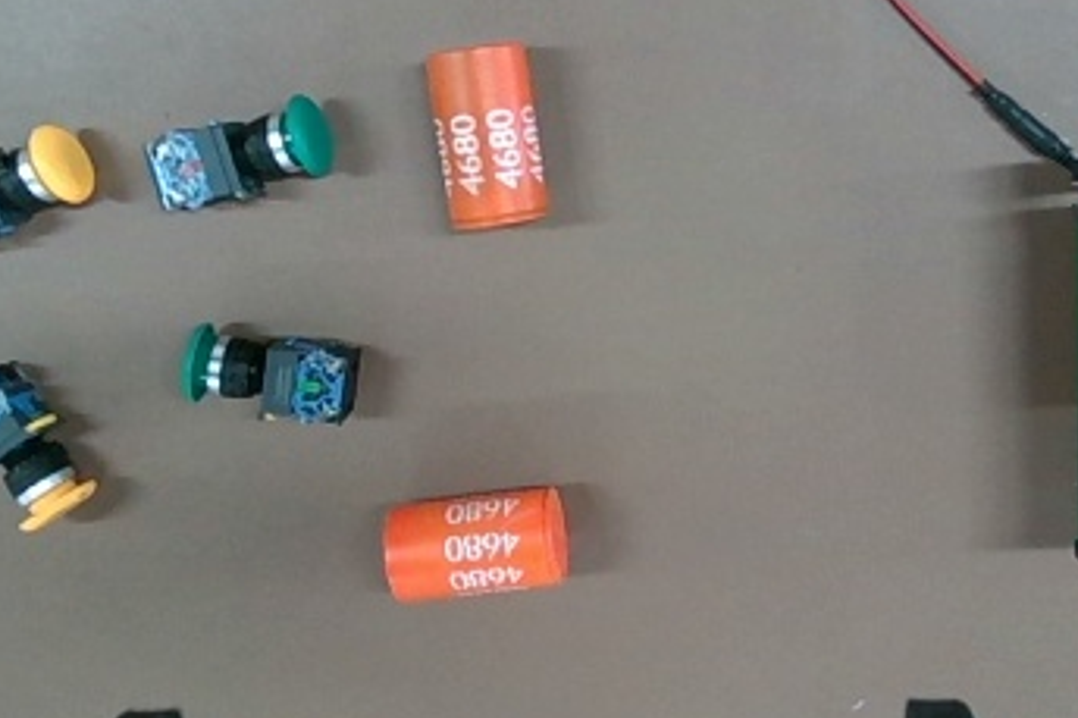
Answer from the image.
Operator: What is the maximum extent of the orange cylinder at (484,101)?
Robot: 7.8 cm
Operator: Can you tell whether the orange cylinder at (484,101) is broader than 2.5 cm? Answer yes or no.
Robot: Yes
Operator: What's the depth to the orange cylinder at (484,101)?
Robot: 54.0 cm
